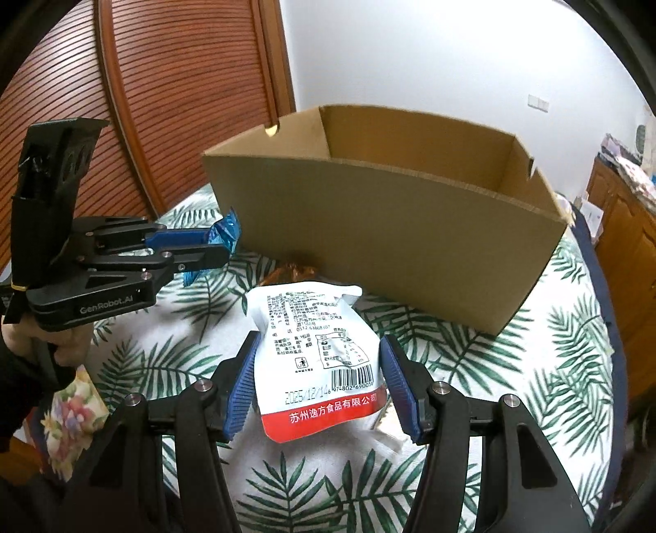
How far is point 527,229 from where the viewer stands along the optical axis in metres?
0.107

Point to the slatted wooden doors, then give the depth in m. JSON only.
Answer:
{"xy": [185, 102], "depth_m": 0.631}

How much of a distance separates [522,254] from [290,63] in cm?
235.4

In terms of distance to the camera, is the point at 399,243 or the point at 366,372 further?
the point at 399,243

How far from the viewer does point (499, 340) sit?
0.174 m

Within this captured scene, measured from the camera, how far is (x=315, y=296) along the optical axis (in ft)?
0.414

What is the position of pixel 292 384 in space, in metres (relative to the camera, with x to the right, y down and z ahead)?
(-0.011, 0.044, 0.091)

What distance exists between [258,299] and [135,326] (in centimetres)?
19.9

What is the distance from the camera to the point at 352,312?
0.397ft

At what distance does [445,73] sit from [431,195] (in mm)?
1876

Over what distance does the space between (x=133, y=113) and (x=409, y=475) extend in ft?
3.115

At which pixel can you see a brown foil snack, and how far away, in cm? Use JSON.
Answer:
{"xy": [295, 272], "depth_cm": 22.6}

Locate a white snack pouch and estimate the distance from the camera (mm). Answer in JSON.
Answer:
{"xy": [316, 353], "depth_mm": 101}

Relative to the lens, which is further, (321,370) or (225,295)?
(225,295)

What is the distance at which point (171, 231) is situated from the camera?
0.166 metres

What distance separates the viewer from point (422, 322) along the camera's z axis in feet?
0.656

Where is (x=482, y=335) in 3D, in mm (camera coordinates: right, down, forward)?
(139, 55, 182)

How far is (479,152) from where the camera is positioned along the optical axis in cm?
26.7

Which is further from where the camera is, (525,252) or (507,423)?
(525,252)

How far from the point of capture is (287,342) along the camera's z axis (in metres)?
0.102
